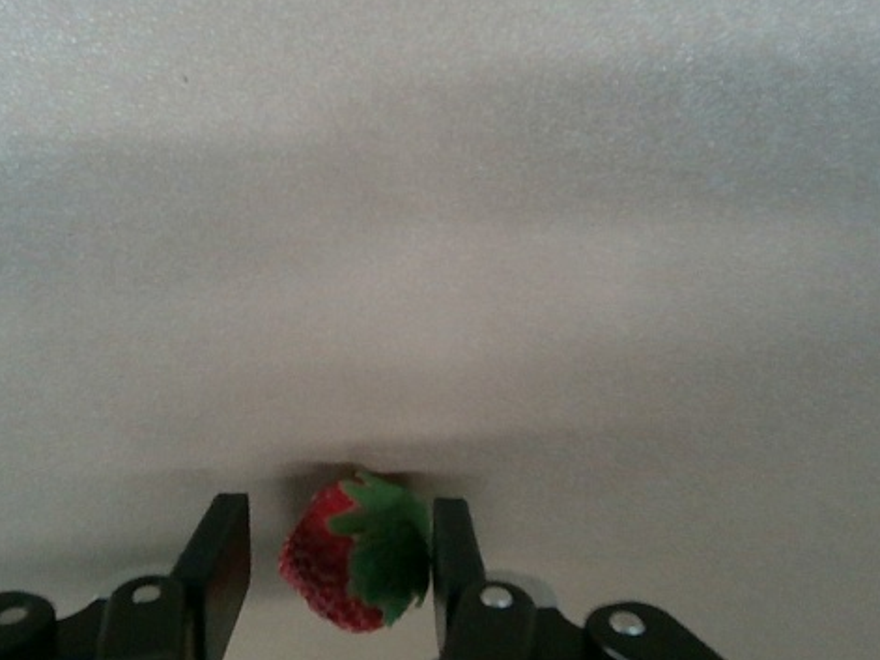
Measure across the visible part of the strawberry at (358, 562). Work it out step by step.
Actual span ≈ 3.1 cm
Endpoints: (324, 616), (406, 490)
Span in the image = √((406 − 324)² + (616 − 490)²) = 150 px
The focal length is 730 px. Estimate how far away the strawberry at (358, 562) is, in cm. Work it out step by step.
Distance = focal length × actual span ÷ span in the image = 730 × 3.1 ÷ 150 = 15.1 cm
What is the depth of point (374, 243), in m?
0.15
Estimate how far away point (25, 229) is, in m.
0.15
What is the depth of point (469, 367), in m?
0.16
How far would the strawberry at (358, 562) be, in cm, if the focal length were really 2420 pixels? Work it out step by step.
Distance = focal length × actual span ÷ span in the image = 2420 × 3.1 ÷ 150 = 50.0 cm
